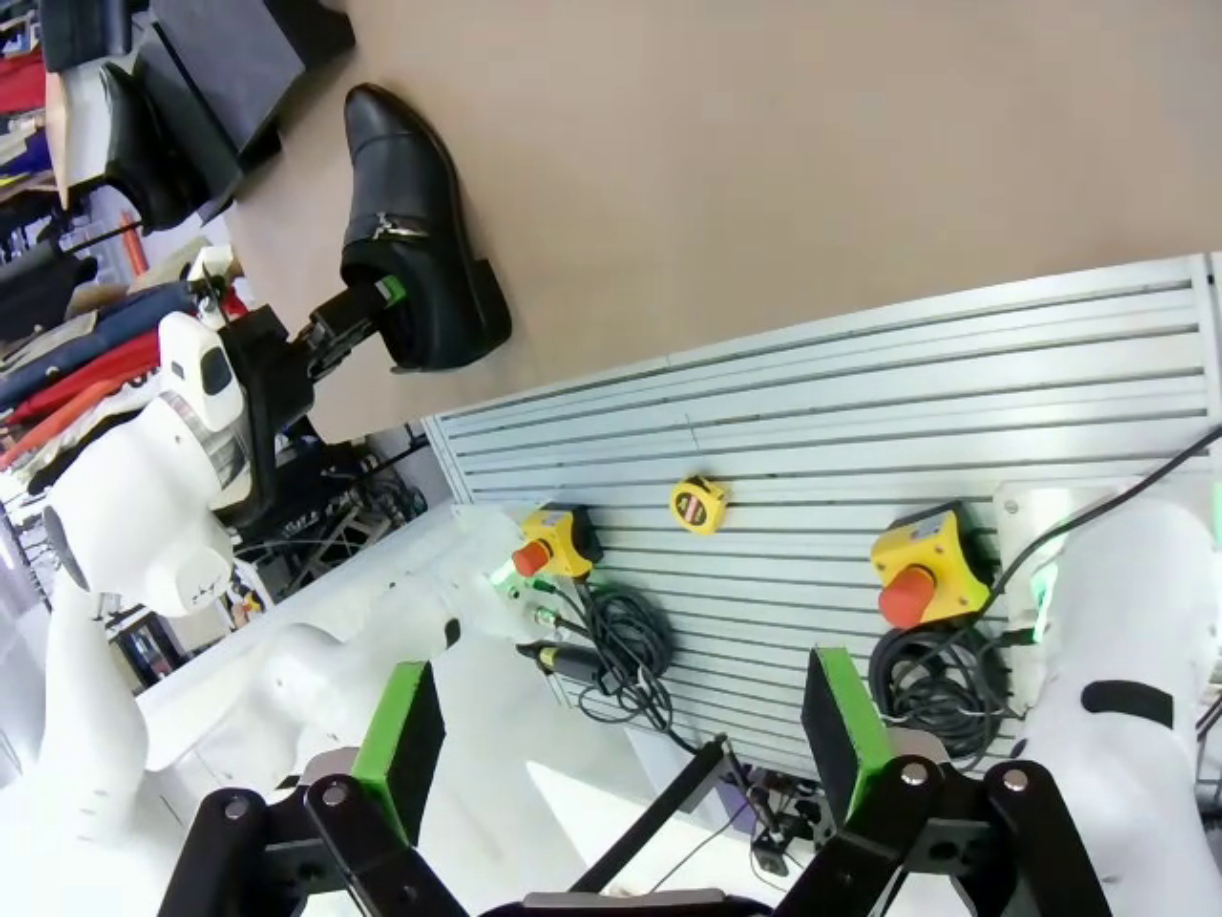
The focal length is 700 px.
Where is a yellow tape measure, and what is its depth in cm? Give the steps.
Position in the image: (697, 501)
Endpoints: (672, 492), (722, 517)
Size in pixels = sqrt((722 - 672)**2 + (517 - 492)**2) = 56 px
True size ~ 6.0 cm
Depth = focal length * true size / size in pixels = 700 * 6.0 / 56 = 75.0 cm
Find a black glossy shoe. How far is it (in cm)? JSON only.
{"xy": [405, 234], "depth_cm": 50.4}
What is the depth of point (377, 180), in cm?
51.5
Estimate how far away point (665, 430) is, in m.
0.717
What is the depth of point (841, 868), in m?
0.079
